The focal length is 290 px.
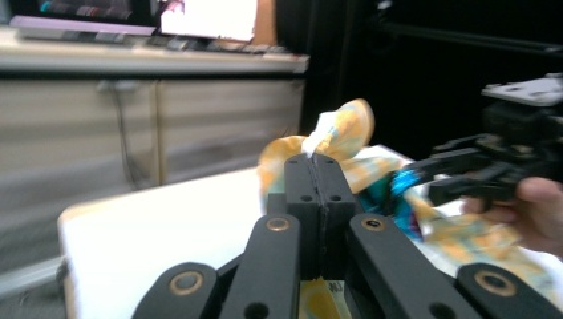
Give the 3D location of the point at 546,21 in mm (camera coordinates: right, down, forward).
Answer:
(993, -517, 1078)

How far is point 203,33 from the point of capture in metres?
1.774

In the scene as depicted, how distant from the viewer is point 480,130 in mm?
1288

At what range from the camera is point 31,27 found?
1343mm

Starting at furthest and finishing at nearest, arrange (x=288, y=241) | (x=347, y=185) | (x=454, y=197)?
(x=454, y=197), (x=347, y=185), (x=288, y=241)

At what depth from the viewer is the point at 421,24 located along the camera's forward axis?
1.419 metres

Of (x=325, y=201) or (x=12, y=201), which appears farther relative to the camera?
(x=12, y=201)

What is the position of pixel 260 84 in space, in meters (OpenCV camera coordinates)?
(-0.134, -0.482, 1.843)

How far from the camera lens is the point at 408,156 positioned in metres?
1.574

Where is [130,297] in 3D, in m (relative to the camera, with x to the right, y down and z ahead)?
(-0.172, 0.157, 0.327)

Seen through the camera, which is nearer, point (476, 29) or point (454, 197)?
point (454, 197)

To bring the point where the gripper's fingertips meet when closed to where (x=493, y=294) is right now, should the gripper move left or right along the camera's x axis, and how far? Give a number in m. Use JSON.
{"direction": "right", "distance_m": 0.029}

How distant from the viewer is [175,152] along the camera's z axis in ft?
5.923

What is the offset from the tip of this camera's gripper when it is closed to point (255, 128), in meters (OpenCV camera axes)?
(-0.190, -0.225, 1.874)

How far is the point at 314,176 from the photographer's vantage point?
0.096 meters

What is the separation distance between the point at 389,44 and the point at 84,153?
164.3cm

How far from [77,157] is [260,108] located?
41.97 inches

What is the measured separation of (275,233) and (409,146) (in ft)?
5.412

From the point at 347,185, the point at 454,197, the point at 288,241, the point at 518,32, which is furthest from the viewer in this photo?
the point at 518,32

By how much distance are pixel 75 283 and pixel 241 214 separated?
24.0 cm

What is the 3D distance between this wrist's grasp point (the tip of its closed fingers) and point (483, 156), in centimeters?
26.2

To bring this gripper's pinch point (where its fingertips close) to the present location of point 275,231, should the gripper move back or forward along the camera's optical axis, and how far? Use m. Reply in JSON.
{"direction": "back", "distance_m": 0.045}

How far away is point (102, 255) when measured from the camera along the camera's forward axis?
0.371 m

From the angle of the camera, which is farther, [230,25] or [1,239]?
[230,25]

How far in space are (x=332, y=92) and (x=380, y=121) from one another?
32.9cm

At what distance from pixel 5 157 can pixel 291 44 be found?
1880mm

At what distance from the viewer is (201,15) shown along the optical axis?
5.617 feet
